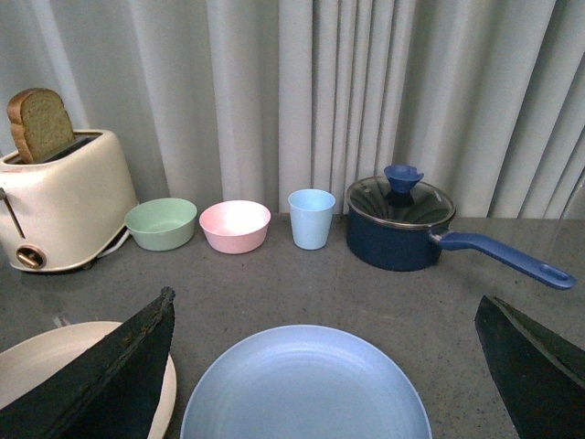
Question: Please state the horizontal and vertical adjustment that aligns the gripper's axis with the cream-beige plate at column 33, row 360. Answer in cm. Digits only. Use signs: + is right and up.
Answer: -29.2, -25.7

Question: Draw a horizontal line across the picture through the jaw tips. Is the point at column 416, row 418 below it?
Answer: yes

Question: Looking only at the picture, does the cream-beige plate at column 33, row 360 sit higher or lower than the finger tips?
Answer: lower

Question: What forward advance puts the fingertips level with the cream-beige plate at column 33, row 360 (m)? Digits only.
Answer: 0.189

